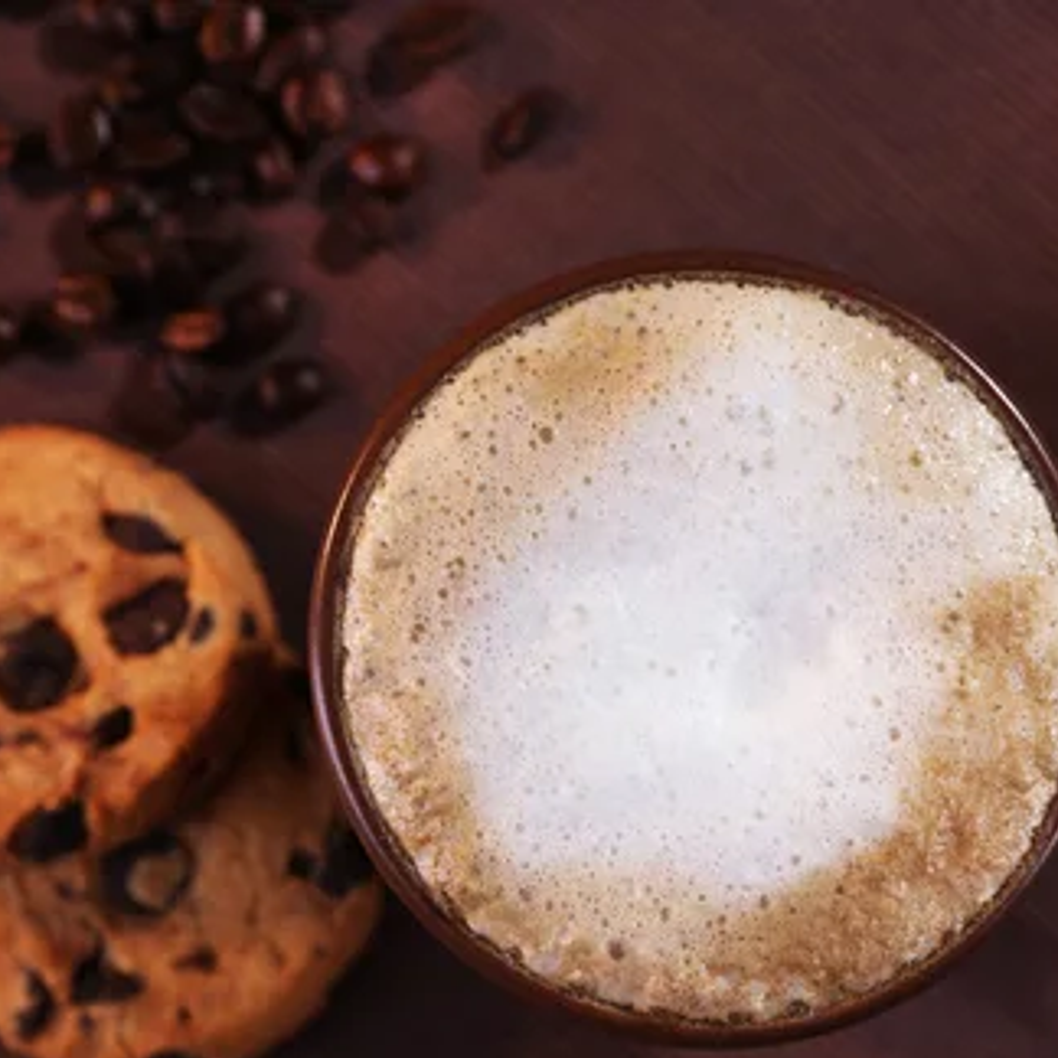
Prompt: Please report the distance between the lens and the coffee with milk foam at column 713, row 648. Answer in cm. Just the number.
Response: 33.4

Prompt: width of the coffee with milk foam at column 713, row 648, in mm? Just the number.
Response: 84

